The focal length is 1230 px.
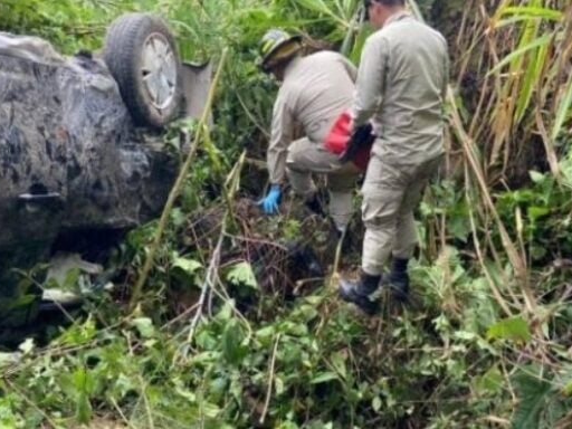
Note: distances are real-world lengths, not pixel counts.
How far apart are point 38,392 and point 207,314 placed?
1.41 metres

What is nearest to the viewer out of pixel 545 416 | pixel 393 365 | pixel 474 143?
pixel 545 416

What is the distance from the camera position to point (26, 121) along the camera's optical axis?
4652 mm

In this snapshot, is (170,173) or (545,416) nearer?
(545,416)

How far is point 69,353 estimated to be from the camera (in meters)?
4.47

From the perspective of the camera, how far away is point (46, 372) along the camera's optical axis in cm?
418

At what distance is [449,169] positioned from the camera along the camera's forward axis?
598cm

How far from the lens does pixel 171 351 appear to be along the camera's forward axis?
4914mm

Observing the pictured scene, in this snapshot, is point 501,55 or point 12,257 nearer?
point 12,257

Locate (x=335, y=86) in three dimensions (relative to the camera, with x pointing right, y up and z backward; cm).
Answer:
(23, 60, -575)

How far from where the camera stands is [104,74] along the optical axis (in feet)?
17.7

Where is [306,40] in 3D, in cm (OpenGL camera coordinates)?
(11, 95, -674)

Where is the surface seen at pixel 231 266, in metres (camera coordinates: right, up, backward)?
(-0.25, -0.24, -5.72)

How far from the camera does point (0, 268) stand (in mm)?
4655

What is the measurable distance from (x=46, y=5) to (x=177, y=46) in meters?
0.73

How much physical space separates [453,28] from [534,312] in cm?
233

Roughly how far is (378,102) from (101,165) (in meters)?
1.19

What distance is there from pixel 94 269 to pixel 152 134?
2.29 feet

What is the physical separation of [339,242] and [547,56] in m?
1.65

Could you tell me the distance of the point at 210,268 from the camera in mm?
5630

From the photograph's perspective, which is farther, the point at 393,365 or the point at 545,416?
the point at 393,365

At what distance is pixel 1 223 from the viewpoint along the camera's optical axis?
4.48m

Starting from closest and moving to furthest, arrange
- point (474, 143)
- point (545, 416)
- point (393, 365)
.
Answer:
point (545, 416)
point (393, 365)
point (474, 143)
